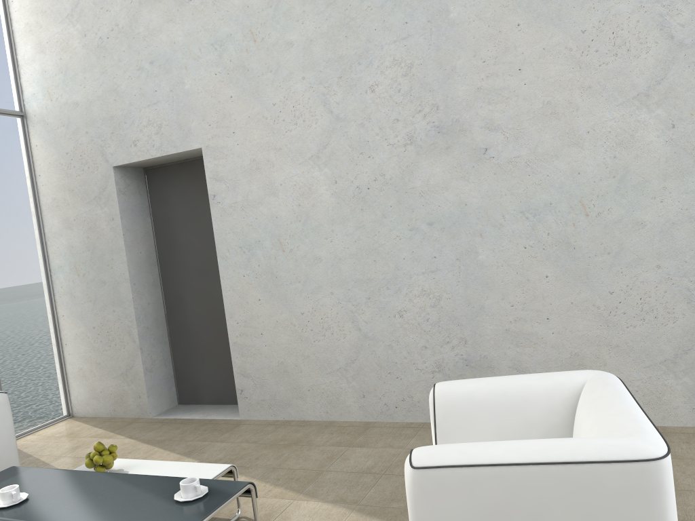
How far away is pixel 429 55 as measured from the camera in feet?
12.4

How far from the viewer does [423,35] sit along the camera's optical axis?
3.78 meters

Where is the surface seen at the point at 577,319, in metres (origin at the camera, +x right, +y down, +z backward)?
(1.37, 0.35, -3.58)

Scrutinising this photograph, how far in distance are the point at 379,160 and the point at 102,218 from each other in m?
2.49

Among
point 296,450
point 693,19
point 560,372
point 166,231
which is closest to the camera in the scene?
point 560,372

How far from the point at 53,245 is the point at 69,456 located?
1904 mm

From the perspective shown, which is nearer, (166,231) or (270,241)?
(270,241)

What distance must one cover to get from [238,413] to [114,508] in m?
2.47

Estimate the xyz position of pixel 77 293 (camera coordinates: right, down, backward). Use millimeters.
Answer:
(-2343, 285, -5214)

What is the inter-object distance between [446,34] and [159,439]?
343 centimetres

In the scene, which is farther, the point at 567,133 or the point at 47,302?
the point at 47,302

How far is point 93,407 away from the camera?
527 centimetres

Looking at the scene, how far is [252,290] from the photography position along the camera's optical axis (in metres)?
4.48

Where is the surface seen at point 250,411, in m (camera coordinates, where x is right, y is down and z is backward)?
(-0.74, 1.15, -4.60)

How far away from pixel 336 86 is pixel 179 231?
197 centimetres

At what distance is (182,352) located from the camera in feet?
17.2

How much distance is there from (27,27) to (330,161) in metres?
3.09

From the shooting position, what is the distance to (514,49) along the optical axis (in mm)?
3569

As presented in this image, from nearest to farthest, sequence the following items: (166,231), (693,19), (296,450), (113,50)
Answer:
1. (693,19)
2. (296,450)
3. (113,50)
4. (166,231)

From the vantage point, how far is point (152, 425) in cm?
479

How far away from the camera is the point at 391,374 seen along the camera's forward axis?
161 inches

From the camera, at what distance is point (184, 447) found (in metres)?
4.16
